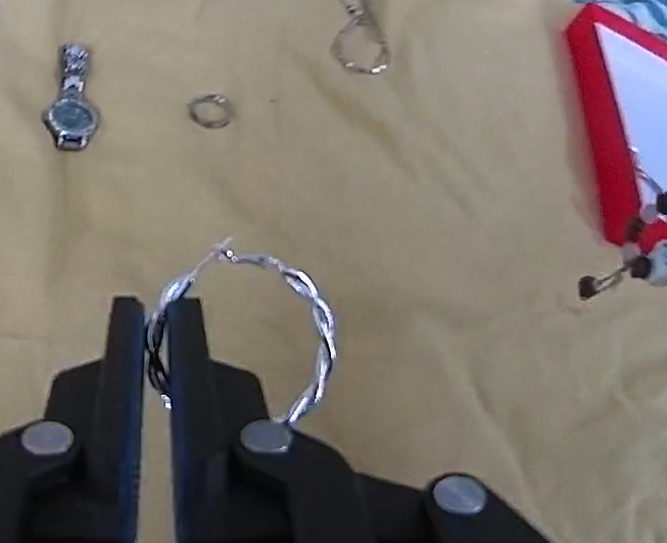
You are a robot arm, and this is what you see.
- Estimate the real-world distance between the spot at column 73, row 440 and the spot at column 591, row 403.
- approx. 310 millimetres
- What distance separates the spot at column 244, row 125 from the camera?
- approx. 302 millimetres
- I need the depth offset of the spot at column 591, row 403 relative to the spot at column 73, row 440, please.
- approx. 249 millimetres
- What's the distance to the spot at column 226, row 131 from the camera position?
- approx. 296 millimetres
